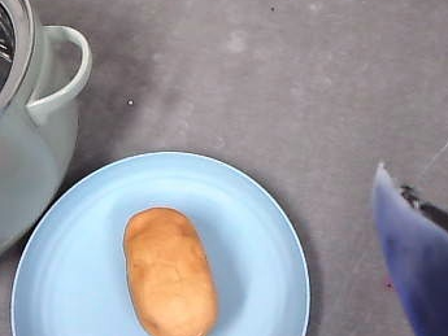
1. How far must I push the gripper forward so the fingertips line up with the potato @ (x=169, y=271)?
0.184 meters
